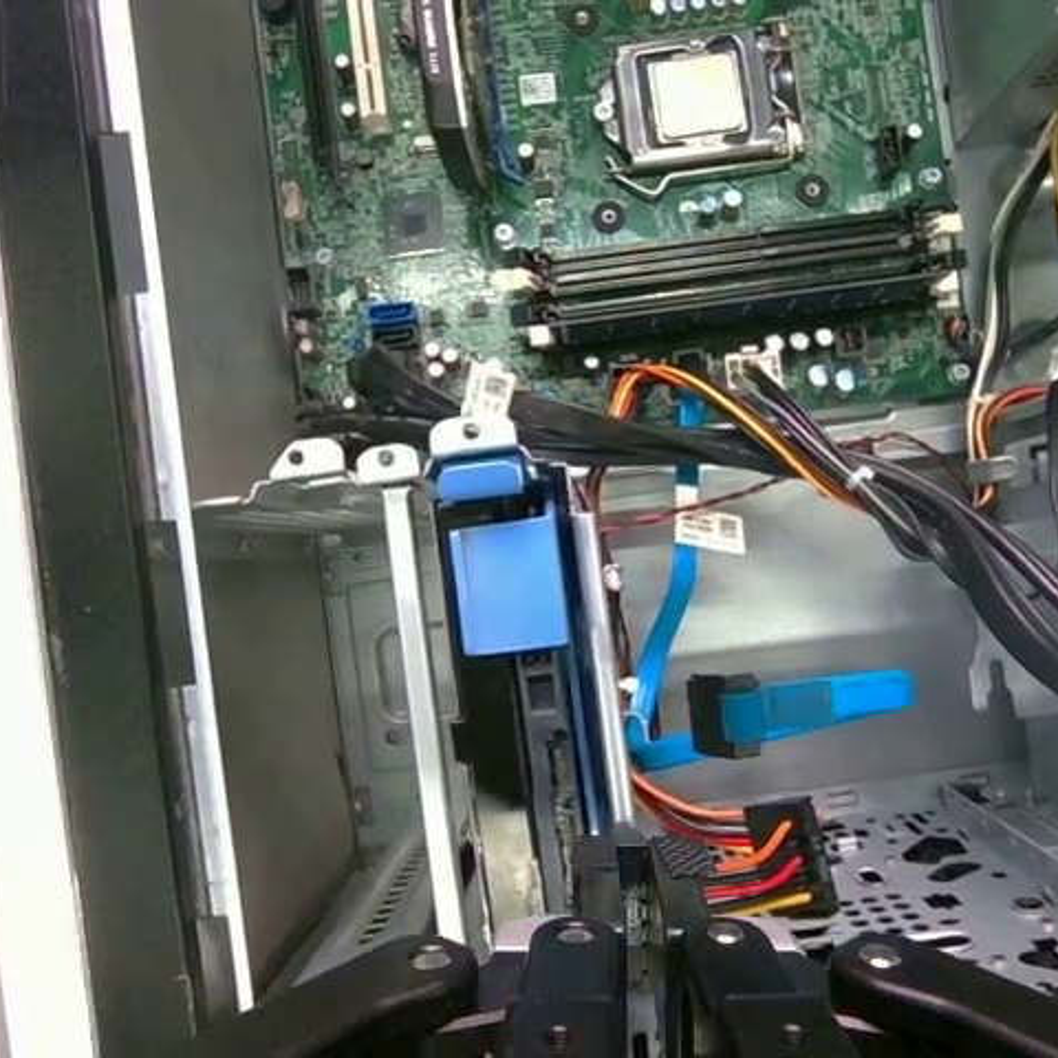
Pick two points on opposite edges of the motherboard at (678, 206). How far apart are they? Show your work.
True span ~ 24.4 cm
Edges: (278, 206), (951, 206)
Span in the image = 951 - 278 = 673 px
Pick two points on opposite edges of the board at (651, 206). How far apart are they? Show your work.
True span ~ 23.0 cm
Edges: (278, 206), (907, 206)
Span in the image = 907 - 278 = 629 px
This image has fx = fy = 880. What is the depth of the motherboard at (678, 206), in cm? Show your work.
Distance from the camera = focal length * true span / span in the image = 880 * 24.4 / 673 = 31.9 cm
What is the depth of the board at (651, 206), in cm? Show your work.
Distance from the camera = focal length * true span / span in the image = 880 * 23.0 / 629 = 32.2 cm
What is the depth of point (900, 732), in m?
0.333
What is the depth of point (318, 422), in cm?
28.2
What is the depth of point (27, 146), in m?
0.162
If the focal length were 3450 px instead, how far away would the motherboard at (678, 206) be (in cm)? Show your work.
Distance from the camera = focal length * true span / span in the image = 3450 * 24.4 / 673 = 125.1 cm
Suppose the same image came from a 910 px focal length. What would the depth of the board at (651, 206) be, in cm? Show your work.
Distance from the camera = focal length * true span / span in the image = 910 * 23.0 / 629 = 33.3 cm
